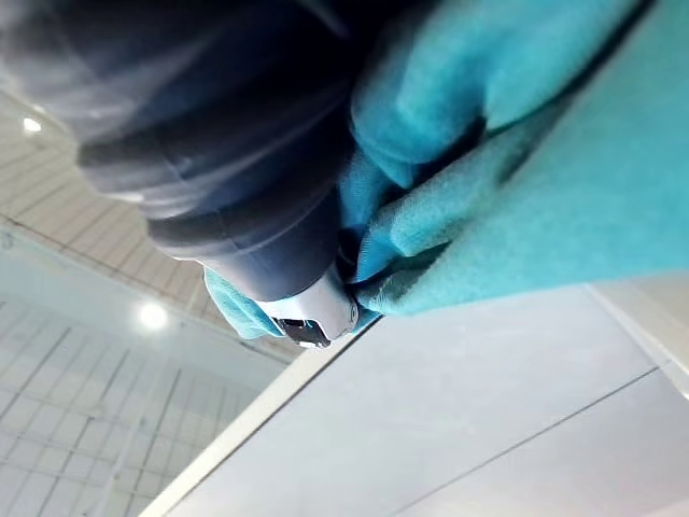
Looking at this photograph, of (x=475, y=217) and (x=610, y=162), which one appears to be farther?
(x=475, y=217)

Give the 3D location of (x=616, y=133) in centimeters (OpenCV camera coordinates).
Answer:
(5.8, -2.8, 6.7)

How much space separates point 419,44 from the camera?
74 millimetres

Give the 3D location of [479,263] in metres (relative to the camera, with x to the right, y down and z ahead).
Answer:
(0.040, -0.002, 0.089)

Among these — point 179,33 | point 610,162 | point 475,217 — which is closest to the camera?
point 179,33

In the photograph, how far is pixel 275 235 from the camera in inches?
2.46

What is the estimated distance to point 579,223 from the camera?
7.5 centimetres

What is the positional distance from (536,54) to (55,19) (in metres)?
0.094

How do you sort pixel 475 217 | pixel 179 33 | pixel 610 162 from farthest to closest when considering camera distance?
pixel 475 217
pixel 610 162
pixel 179 33

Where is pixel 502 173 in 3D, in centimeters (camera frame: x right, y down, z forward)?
(4.3, -2.5, 8.3)

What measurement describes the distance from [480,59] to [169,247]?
0.275 feet

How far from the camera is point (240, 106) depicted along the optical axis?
0.063m

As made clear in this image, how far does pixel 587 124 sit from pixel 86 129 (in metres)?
0.102

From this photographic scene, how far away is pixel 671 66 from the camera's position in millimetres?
84

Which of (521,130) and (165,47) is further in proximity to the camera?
(521,130)

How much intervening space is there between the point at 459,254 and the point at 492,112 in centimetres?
3.7

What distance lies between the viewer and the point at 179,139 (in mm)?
67

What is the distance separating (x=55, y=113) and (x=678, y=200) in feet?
0.503

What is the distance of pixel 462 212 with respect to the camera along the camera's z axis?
9.1cm

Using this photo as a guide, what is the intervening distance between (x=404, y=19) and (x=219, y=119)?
0.050 metres

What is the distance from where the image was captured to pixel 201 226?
60mm

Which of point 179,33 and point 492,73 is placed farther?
point 492,73

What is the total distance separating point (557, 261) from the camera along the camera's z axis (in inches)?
3.22
